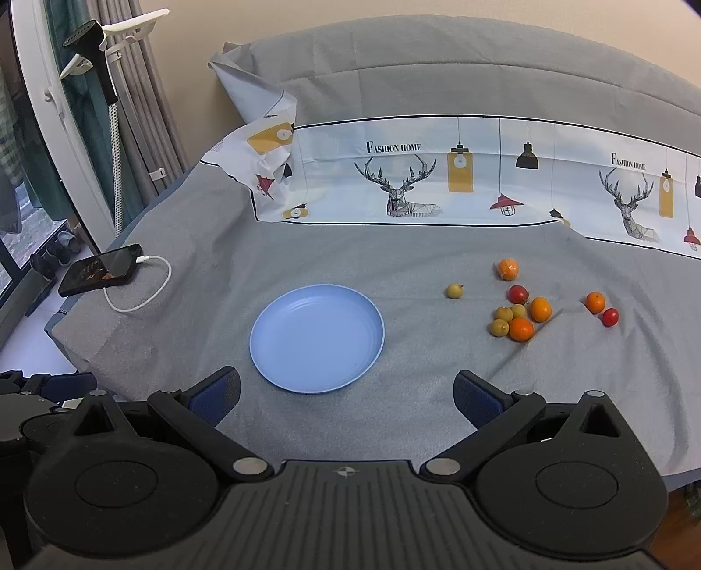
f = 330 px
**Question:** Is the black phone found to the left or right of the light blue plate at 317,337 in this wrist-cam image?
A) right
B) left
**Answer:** B

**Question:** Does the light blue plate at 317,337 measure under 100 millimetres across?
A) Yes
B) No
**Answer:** B

